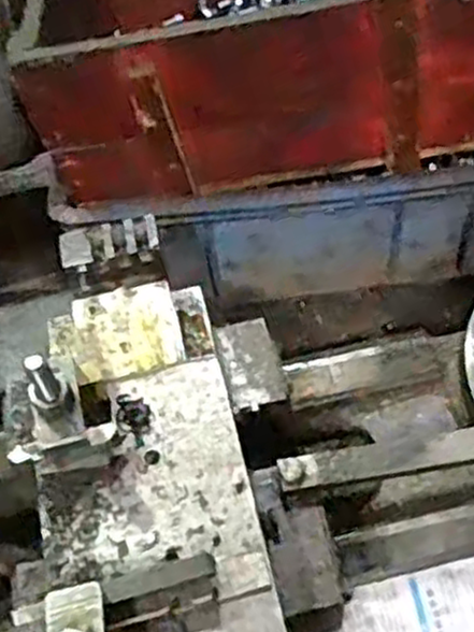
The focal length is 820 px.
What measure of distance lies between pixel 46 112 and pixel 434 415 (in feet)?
1.127

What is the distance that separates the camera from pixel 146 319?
551 millimetres

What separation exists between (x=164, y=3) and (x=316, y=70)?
9.09 inches

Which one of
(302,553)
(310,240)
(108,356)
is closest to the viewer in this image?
(302,553)

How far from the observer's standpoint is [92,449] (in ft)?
1.441

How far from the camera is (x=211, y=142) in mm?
619

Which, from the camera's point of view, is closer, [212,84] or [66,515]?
[66,515]

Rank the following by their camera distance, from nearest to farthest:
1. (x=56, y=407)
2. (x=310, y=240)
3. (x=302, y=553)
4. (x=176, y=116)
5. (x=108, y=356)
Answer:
(x=56, y=407) → (x=302, y=553) → (x=108, y=356) → (x=176, y=116) → (x=310, y=240)

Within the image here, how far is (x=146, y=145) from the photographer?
0.610 meters

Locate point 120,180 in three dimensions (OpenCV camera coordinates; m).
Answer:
(-0.090, -0.105, 0.626)

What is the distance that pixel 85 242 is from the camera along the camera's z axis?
1.858 feet

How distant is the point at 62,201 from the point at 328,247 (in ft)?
0.750

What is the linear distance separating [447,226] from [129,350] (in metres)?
0.319

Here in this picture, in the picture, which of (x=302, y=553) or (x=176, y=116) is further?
(x=176, y=116)

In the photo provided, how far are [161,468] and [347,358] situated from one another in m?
0.168

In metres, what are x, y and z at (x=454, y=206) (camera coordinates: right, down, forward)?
(0.184, -0.093, 0.686)

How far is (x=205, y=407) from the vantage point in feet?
1.535

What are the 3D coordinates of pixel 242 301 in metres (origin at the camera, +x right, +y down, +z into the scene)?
(0.005, -0.013, 0.734)

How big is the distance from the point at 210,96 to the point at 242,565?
1.095 feet

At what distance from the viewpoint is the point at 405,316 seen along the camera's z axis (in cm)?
73.4

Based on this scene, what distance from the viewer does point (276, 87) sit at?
0.583 meters

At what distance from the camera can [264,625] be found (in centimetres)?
40.3

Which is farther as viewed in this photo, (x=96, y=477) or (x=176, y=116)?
(x=176, y=116)
